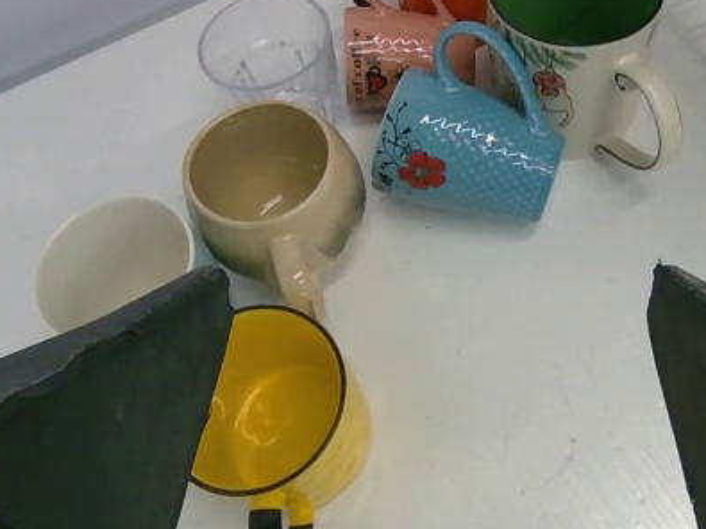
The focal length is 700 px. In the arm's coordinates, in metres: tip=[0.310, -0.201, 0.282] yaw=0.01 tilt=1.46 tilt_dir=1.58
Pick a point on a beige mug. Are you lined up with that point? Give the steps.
Beige mug: pixel (270, 177)
Spot straight below the gripper: (476, 503)
Gap right in the picture ~ -0.122 m
Gap up in the picture ~ 0.178 m
Picture right, in the arm's axes = (cos(yaw), sin(yaw)) = (cos(0.01), sin(0.01)) = (1.000, 0.010)
Picture up, in the arm's axes = (-sin(yaw), cos(yaw)) = (-0.010, 1.000)
Move = gap right * picture right + gap up * picture up = -0.122 * (1.000, 0.010) + 0.178 * (-0.010, 1.000) = (-0.124, 0.177) m
Goal = tip + move = (0.310, -0.201) + (-0.124, 0.177) = (0.186, -0.024) m
Length of the move = sqrt((-0.124)**2 + 0.177**2) = 0.216 m
Lined up (within 0.02 m)? 0.216 >= 0.02, so no
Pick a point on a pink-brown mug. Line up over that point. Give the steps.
Pink-brown mug: pixel (390, 40)
Spot straight below the gripper: (476, 503)
Gap right in the picture ~ -0.049 m
Gap up in the picture ~ 0.269 m
Picture right, in the arm's axes = (cos(yaw), sin(yaw)) = (cos(0.01), sin(0.01)) = (1.000, 0.010)
Picture up, in the arm's axes = (-sin(yaw), cos(yaw)) = (-0.010, 1.000)
Move = gap right * picture right + gap up * picture up = -0.049 * (1.000, 0.010) + 0.269 * (-0.010, 1.000) = (-0.052, 0.269) m
Goal = tip + move = (0.310, -0.201) + (-0.052, 0.269) = (0.258, 0.068) m
Length of the move = sqrt((-0.052)**2 + 0.269**2) = 0.274 m
Lined up already (within 0.02 m)? 0.274 >= 0.02, so no
